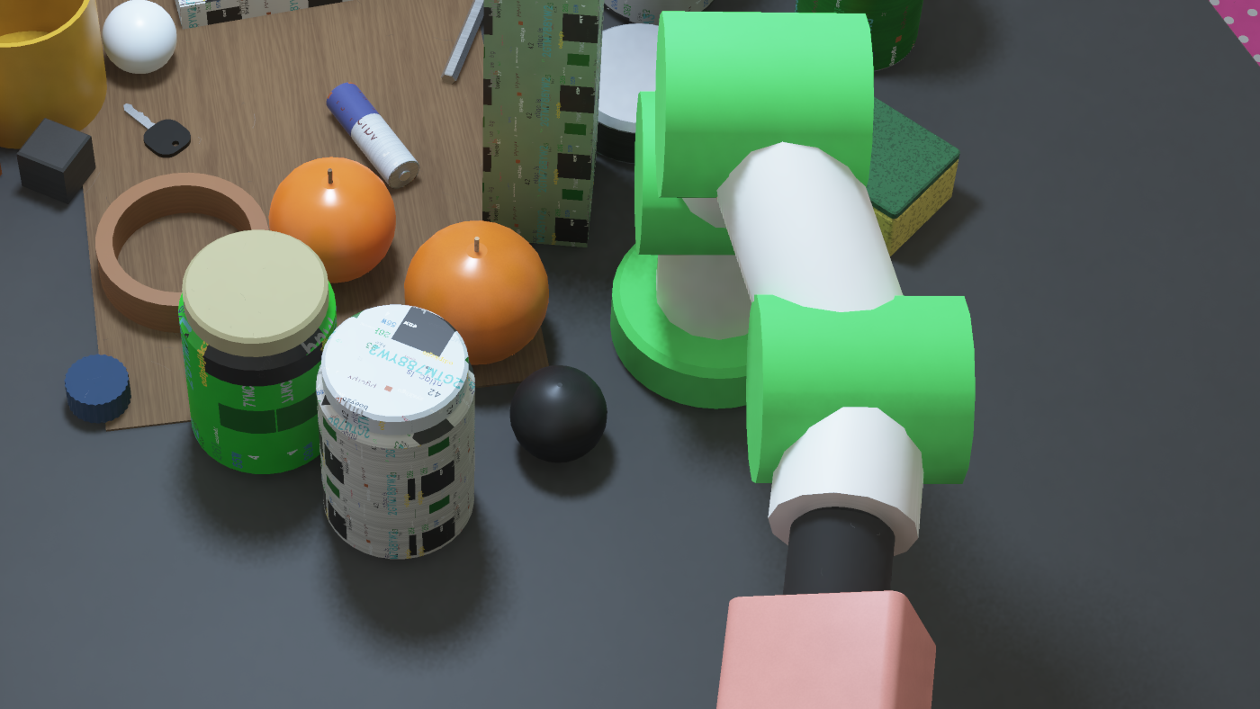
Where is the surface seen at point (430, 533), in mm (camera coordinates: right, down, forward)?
(-102, 92, 1590)

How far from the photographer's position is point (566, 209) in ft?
5.613

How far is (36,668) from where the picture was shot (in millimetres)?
1559

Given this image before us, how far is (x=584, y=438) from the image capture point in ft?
5.313

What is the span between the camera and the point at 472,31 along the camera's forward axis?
5.981 ft

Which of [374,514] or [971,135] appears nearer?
[374,514]

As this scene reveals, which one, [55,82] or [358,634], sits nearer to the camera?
[358,634]

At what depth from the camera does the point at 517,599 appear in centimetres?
159.6

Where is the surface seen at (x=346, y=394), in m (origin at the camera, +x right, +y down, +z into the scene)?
(-0.139, 0.020, 1.516)

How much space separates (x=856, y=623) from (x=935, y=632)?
315mm

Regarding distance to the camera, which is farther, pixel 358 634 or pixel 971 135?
pixel 971 135

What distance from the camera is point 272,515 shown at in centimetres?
162.1

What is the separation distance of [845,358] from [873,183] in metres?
0.395

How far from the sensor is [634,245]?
5.582 feet

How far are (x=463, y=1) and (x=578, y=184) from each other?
0.678ft

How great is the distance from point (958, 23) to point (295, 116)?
40.0cm

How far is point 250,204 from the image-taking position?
1.715 metres

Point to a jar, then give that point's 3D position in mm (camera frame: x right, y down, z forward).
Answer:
(256, 349), at (-187, -2, 1546)
